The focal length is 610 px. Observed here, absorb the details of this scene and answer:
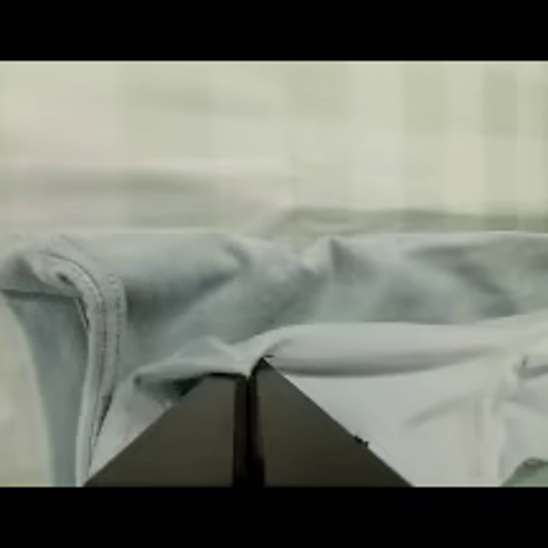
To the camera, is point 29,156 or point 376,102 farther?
point 376,102

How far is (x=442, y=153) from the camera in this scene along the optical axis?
1.104ft

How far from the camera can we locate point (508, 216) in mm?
387

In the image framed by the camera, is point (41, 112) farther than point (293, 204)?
No

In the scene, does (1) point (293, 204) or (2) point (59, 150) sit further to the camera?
(1) point (293, 204)

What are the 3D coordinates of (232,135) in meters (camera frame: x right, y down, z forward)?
(-0.017, -0.055, 0.243)

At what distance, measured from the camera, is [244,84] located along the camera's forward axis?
246mm

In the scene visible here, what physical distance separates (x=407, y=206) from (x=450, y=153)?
0.155 ft

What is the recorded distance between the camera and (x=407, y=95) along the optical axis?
0.31 metres

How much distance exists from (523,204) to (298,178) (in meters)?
0.20

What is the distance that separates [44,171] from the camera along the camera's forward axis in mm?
197

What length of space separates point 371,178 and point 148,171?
12.3 cm

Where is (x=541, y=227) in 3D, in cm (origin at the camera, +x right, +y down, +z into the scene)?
(18.0, -3.2, 41.7)

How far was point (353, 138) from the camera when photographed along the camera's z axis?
0.950 feet

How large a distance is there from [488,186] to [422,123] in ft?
0.24

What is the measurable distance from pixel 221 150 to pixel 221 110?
0.02 m

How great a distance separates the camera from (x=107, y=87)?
0.21 m

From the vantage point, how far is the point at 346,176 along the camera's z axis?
11.36 inches

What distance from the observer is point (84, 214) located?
0.21 metres

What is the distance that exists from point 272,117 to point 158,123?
0.06 meters

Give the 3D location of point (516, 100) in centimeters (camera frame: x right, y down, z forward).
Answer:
(15.0, -10.8, 38.5)
